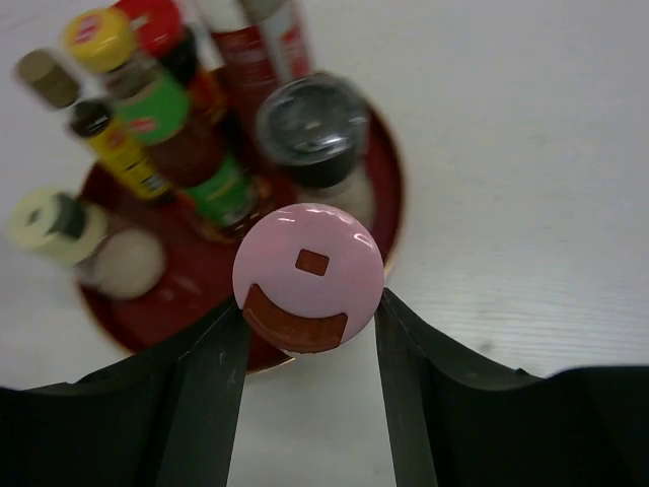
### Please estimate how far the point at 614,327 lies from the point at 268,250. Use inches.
The straight-line distance between the point at 614,327 and the point at 268,250 is 11.0 in.

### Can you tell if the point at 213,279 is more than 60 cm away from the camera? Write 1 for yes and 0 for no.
0

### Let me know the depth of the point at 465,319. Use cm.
The distance between the lens and the point at 465,319 is 30.0 cm.

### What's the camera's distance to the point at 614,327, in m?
The range from the camera to the point at 614,327 is 0.282 m.

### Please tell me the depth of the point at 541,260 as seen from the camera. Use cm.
The camera is separated from the point at 541,260 by 30.7 cm.

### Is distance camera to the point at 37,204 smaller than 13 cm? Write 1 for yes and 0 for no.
0

